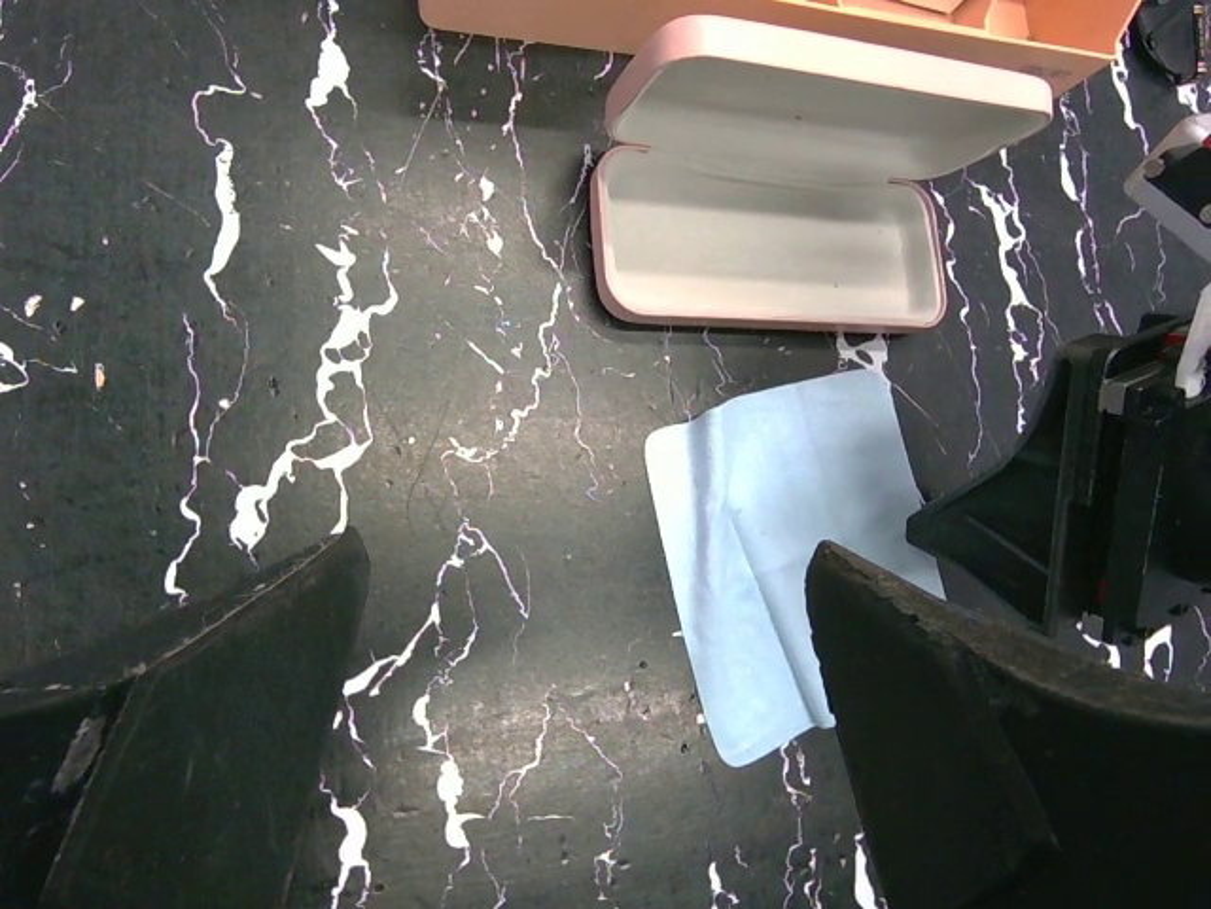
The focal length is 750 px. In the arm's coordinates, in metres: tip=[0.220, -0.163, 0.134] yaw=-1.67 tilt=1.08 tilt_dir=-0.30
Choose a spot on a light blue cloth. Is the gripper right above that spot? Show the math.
Light blue cloth: pixel (788, 468)
Spot straight below the gripper: (470, 567)
Offset right in the picture: about 0.131 m
Offset up in the picture: about 0.041 m
Picture right, in the arm's axes = (cos(yaw), sin(yaw)) = (cos(-1.67), sin(-1.67)) = (-0.099, -0.995)
Picture up, in the arm's axes = (-sin(yaw), cos(yaw)) = (0.995, -0.099)
Move = offset right * picture right + offset up * picture up = 0.131 * (-0.099, -0.995) + 0.041 * (0.995, -0.099) = (0.028, -0.134) m
Goal = tip + move = (0.220, -0.163) + (0.028, -0.134) = (0.248, -0.297) m
Length of the move = sqrt(0.028^2 + (-0.134)^2) = 0.137 m
Lined up (within 0.02 m)? 0.137 >= 0.02, so no
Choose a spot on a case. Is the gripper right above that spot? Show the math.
Case: pixel (759, 203)
Spot straight below the gripper: (470, 567)
Offset right in the picture: about 0.118 m
Offset up in the picture: about 0.154 m
Picture right, in the arm's axes = (cos(yaw), sin(yaw)) = (cos(-1.67), sin(-1.67)) = (-0.099, -0.995)
Picture up, in the arm's axes = (-sin(yaw), cos(yaw)) = (0.995, -0.099)
Move = offset right * picture right + offset up * picture up = 0.118 * (-0.099, -0.995) + 0.154 * (0.995, -0.099) = (0.142, -0.133) m
Goal = tip + move = (0.220, -0.163) + (0.142, -0.133) = (0.362, -0.296) m
Length of the move = sqrt(0.142^2 + (-0.133)^2) = 0.195 m
Lined up (within 0.02 m)? 0.195 >= 0.02, so no
